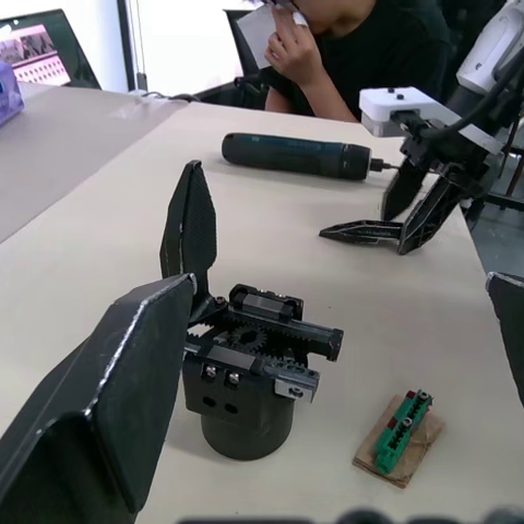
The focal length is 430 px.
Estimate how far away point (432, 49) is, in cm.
85.1
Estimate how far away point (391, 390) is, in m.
0.250
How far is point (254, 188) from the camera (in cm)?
45.7
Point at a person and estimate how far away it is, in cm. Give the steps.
Pixel: (342, 56)
Endpoints: (269, 61), (445, 61)
Apparent size = 445 - 269 = 176 px
Physical size ≈ 35.3 cm
Distance from the camera = focal length * physical size / apparent size = 430 * 35.3 / 176 = 86.2 cm
